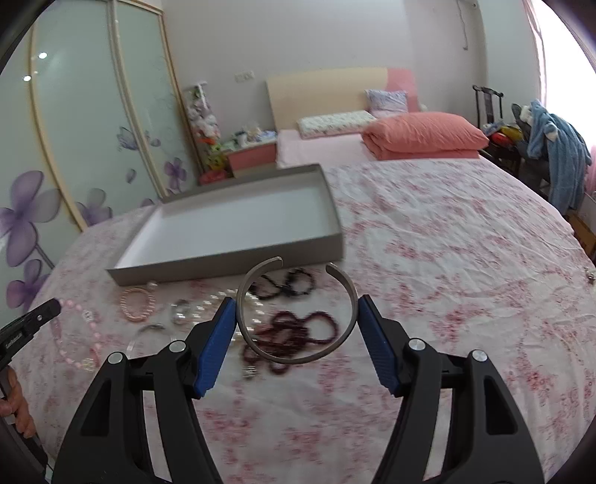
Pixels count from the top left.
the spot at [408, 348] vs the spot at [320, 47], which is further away spot at [320, 47]
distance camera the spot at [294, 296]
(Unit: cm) 21.0
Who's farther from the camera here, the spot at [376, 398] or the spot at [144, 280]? spot at [144, 280]
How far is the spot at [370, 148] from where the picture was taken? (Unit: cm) 135.5
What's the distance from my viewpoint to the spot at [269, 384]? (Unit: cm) 14.8
